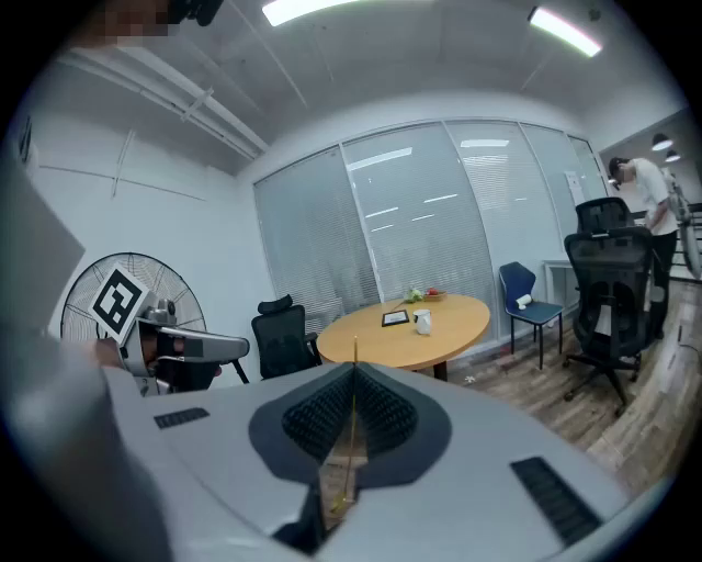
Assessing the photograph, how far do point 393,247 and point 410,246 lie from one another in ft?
0.509

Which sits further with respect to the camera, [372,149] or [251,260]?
[251,260]

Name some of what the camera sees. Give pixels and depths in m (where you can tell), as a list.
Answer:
- cup (422, 322): 0.639 m
- thin golden spoon (353, 407)

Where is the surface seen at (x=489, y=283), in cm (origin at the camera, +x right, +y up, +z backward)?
(126.1, -1.9, -128.2)

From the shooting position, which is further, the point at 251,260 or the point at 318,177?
the point at 251,260

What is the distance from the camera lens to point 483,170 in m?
1.168

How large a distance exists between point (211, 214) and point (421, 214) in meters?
2.018

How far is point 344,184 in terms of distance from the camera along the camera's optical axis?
1.448 m

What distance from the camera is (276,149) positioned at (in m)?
1.516

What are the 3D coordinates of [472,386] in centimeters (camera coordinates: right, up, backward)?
(91.5, -81.3, -98.8)

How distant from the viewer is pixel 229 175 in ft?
5.115

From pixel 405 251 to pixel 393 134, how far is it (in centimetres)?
120.3

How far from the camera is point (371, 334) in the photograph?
82.5 cm

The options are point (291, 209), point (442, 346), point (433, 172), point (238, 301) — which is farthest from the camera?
point (291, 209)

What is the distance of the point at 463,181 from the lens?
1228 mm

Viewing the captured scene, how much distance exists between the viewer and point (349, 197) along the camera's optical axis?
145.4cm

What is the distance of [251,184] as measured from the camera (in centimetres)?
160.7

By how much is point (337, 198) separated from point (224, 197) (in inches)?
51.26
